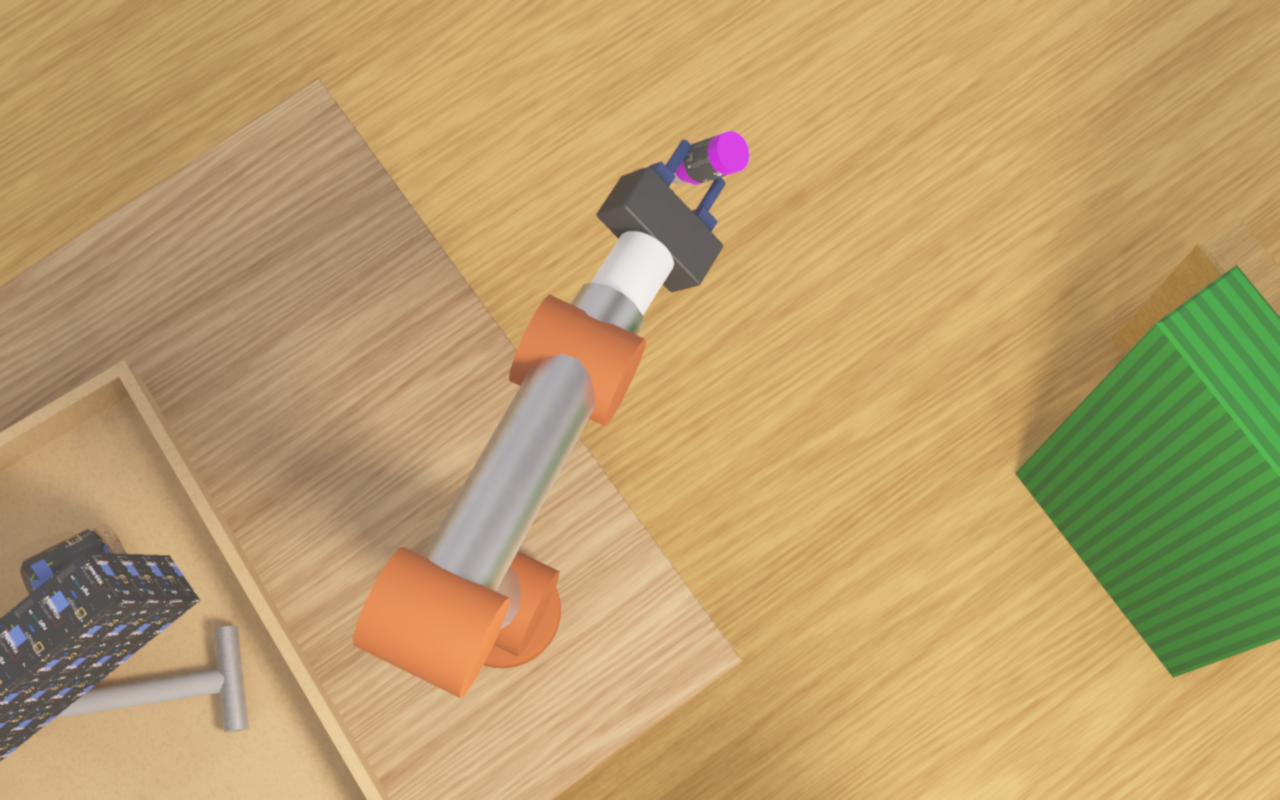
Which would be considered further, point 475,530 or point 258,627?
point 258,627

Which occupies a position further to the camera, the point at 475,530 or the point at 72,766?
the point at 72,766

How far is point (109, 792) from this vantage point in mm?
2137

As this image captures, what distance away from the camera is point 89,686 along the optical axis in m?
2.076

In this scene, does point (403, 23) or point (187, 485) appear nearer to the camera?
point (187, 485)

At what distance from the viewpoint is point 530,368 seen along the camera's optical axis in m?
1.934

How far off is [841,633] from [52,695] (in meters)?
1.160

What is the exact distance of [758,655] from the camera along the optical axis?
2.779 m

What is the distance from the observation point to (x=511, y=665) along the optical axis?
2.145 m

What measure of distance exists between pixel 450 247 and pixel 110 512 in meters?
0.845

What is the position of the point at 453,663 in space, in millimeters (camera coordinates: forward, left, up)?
(1695, 157, -222)

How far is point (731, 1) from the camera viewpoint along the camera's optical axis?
9.842ft

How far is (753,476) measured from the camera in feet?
9.305

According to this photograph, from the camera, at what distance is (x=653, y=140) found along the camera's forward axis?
9.680ft

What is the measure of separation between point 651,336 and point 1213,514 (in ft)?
3.015

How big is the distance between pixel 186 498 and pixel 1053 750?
124.8 cm

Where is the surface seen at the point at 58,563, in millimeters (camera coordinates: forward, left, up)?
(2083, 602, -169)

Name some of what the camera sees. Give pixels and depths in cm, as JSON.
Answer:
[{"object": "hammer", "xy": [182, 687], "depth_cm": 213.6}]
